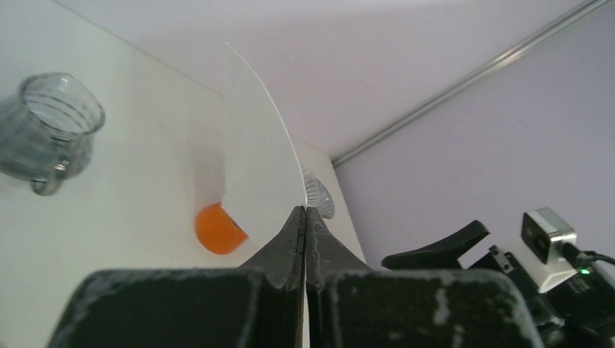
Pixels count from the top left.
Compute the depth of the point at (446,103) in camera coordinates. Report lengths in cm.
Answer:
98.8 cm
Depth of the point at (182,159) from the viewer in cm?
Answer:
56.1 cm
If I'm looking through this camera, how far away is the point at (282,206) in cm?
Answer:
15.7 cm
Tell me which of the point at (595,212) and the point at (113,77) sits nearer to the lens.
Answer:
The point at (113,77)
